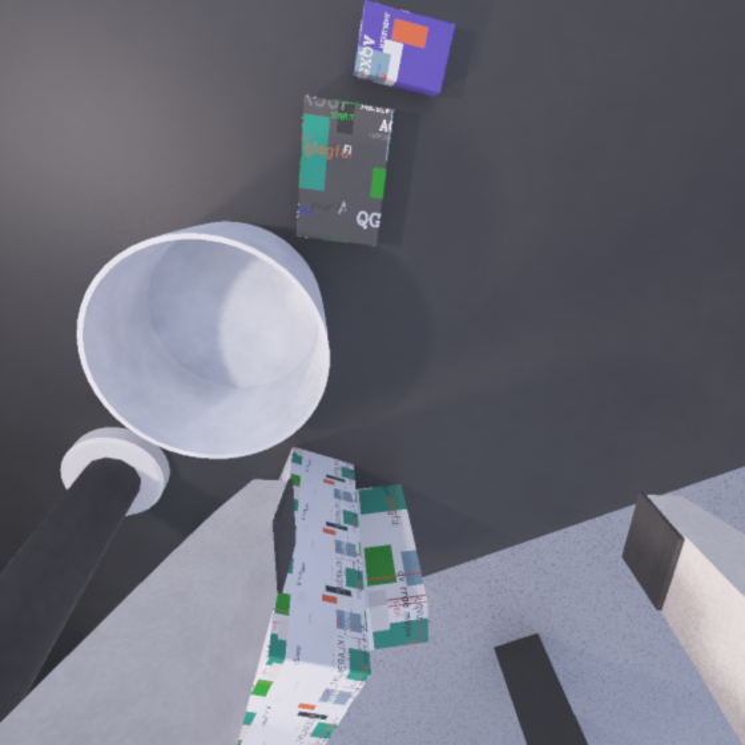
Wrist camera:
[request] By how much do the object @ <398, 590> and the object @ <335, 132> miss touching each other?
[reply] 0.251 meters
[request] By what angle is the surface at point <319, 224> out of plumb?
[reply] 90 deg
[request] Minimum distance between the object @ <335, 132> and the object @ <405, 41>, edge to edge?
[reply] 0.016 meters
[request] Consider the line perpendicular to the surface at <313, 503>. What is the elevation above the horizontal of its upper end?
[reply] 0 deg
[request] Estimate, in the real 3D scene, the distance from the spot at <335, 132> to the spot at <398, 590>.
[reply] 0.344 meters
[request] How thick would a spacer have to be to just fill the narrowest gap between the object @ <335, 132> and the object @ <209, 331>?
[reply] 0.011 meters
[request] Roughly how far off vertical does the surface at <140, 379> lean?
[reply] 3 deg
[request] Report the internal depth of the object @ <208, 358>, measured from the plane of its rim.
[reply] 0.097 meters
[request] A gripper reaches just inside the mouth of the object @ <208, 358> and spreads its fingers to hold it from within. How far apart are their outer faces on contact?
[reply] 0.149 meters
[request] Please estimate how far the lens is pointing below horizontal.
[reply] 64 deg
